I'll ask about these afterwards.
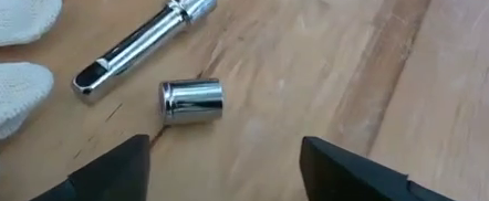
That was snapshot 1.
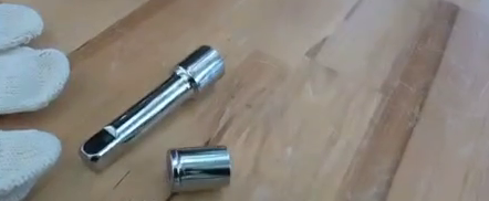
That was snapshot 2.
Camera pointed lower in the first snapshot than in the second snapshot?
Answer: yes
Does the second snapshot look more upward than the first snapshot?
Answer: yes
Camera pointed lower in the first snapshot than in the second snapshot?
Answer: yes
